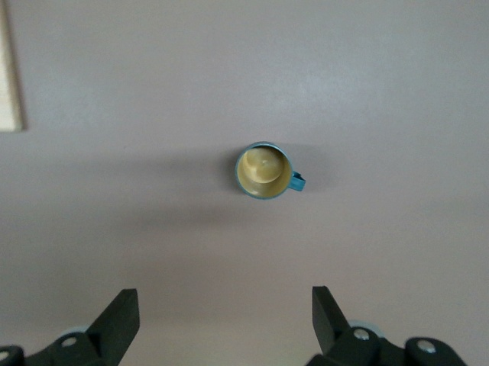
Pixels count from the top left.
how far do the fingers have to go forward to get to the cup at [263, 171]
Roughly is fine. about 0.36 meters
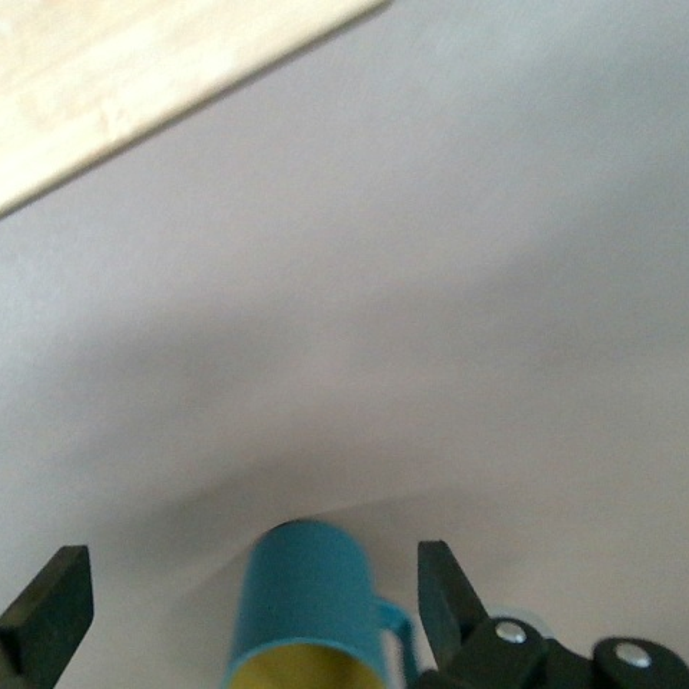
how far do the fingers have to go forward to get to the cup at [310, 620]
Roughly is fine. about 0.06 meters
